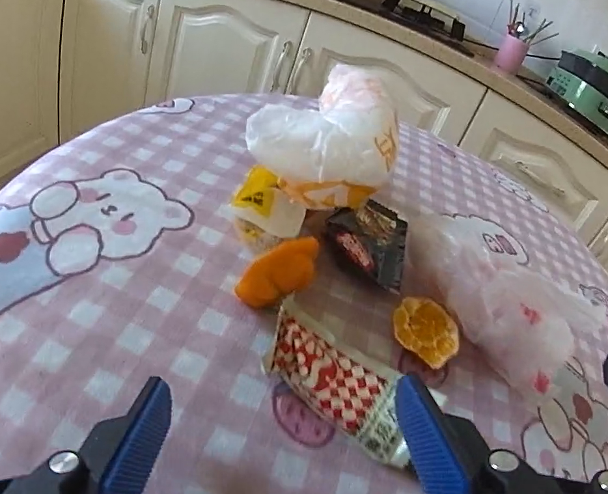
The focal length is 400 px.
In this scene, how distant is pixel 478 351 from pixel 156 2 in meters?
1.07

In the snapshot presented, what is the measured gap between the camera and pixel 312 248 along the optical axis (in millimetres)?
164

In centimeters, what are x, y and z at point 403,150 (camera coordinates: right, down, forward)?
(9.6, -9.3, 37.1)

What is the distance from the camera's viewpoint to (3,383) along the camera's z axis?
10.8cm

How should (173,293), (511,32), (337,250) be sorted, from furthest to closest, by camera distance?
(511,32) → (337,250) → (173,293)

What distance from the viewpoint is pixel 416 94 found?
78.5cm

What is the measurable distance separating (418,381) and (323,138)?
108 mm

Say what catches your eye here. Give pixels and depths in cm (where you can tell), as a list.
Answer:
- red checked wrapper [331, 378]: 14.4 cm
- pink checked cloth [70, 339]: 13.2 cm
- clear crumpled bag [500, 300]
- dark wrapper [370, 248]: 20.8 cm

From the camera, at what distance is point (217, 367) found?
146 mm

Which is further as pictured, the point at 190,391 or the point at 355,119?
the point at 355,119

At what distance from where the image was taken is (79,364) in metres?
0.13

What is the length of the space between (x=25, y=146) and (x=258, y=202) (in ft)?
4.38

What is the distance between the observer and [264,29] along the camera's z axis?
32.26 inches

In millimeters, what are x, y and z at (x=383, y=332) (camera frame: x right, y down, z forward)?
(39, 41, 188)

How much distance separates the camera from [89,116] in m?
1.14

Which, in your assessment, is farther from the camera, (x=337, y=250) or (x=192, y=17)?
(x=192, y=17)

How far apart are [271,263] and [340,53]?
77.5cm

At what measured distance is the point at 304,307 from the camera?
184 millimetres
